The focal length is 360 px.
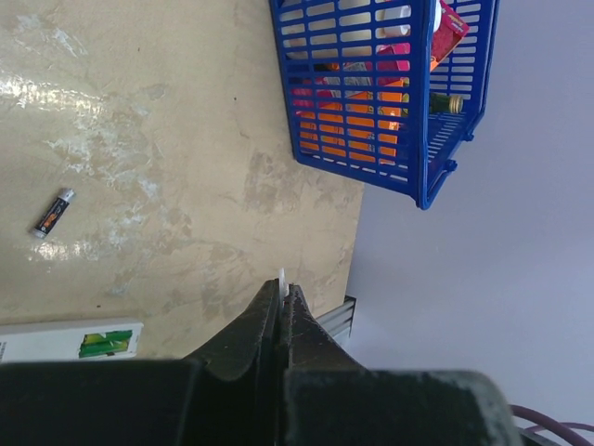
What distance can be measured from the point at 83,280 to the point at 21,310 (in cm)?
4.8

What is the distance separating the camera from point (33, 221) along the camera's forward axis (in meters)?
0.271

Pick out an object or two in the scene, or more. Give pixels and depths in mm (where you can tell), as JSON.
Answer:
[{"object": "blue basket", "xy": [429, 139]}, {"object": "white remote", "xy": [37, 342], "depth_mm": 270}, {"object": "bench", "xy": [186, 139], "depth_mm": 374}]

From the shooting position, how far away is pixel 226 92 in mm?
408

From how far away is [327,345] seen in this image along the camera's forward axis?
0.081 metres

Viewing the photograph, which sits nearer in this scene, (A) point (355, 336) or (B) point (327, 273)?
(B) point (327, 273)

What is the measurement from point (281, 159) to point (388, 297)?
454 mm

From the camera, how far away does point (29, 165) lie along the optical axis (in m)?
0.261

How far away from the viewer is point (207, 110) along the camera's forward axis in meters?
0.390

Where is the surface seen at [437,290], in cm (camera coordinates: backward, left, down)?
(-76.0, -28.4, 13.6)

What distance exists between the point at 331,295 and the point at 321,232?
0.169m

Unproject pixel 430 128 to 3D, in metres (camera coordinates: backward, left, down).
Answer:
(-0.626, -0.221, -0.169)

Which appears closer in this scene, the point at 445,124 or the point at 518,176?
the point at 445,124

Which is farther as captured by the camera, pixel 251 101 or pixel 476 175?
pixel 476 175

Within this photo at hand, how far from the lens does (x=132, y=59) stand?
31.0cm

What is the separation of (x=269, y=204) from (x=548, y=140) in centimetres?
52.9

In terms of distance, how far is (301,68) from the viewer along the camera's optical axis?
455 mm

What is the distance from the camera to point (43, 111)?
0.262 meters
